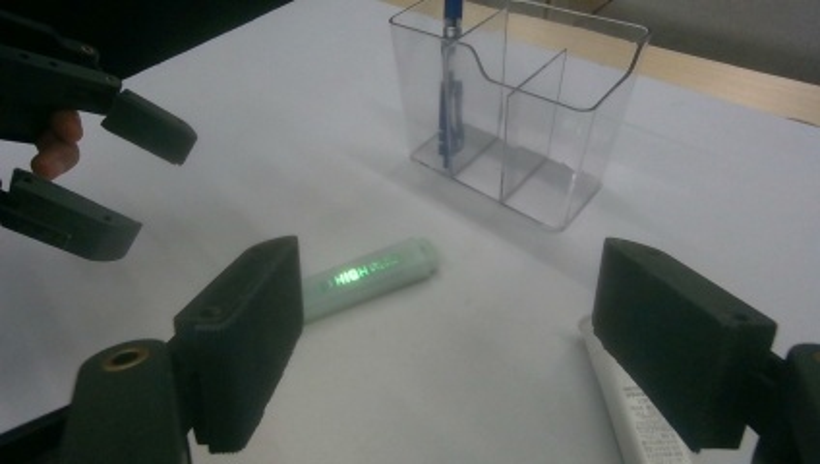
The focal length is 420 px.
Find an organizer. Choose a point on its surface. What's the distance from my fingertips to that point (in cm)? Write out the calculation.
Where the fingertips would meet: pixel (442, 256), depth ≈ 11.2 cm
Organizer: pixel (554, 86), depth ≈ 24.3 cm
Ahead = object depth − fingertip depth = 24.3 − 11.2 = 13.1 cm
Right of the fingertips ≈ 7.5 cm
Down from the fingertips ≈ -9.1 cm
Straight-line distance = √(ahead² + right² + down²) = √(13.1² + 7.5² + (-9.1)²) = 17.6 cm
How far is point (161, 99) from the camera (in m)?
0.415
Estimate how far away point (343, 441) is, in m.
0.191
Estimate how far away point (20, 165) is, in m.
0.361
